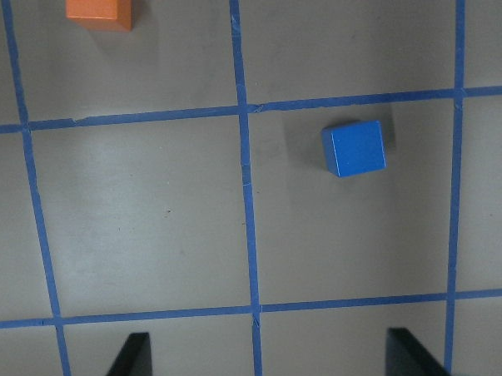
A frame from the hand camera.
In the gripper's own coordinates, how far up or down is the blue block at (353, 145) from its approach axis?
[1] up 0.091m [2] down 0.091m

1

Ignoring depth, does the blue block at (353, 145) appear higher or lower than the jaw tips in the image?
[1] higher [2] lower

1

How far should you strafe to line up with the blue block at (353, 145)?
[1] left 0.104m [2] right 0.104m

2

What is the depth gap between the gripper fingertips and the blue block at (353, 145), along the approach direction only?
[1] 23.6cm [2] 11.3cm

1

